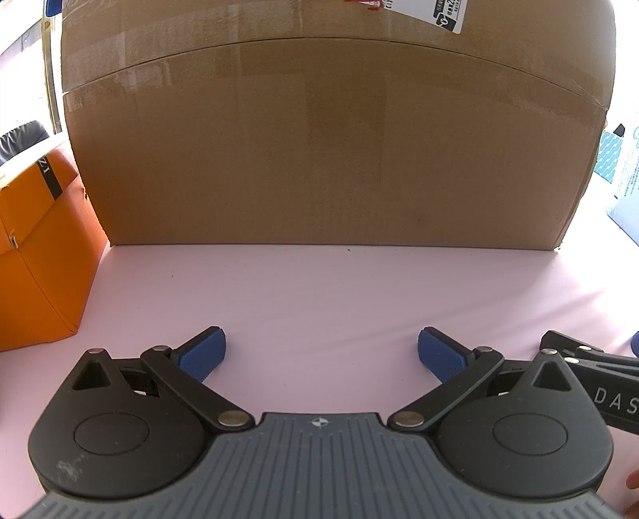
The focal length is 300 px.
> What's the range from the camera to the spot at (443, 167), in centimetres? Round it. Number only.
17
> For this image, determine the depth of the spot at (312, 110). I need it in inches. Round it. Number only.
6
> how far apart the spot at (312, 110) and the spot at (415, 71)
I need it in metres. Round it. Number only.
0.06
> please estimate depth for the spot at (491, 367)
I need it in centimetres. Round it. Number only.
8
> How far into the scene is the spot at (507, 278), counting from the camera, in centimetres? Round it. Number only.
20
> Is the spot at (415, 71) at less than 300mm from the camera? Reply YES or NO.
YES.
